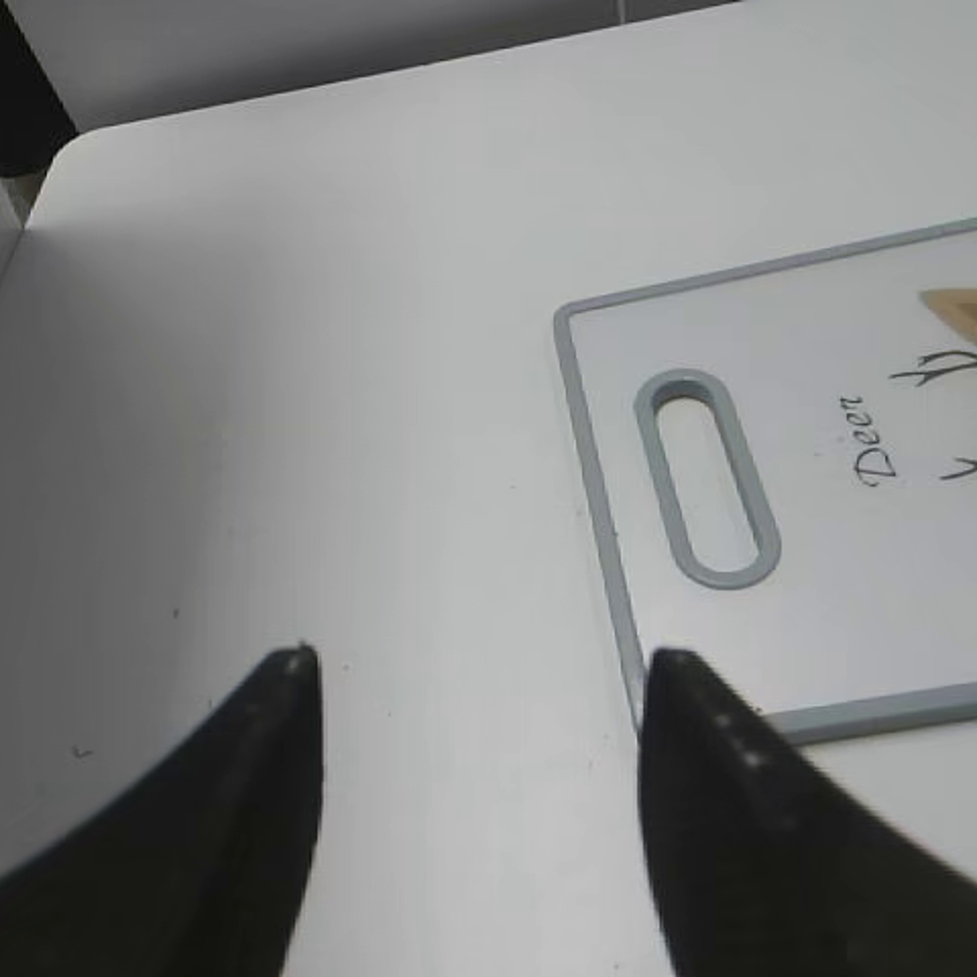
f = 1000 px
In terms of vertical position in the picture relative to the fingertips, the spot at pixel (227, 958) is further down.
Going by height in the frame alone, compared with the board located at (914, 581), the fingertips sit lower.
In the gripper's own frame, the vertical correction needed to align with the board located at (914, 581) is 9.0 cm down.
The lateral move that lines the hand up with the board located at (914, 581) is 15.4 cm to the right.
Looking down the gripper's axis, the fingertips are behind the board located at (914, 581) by 21.3 cm.
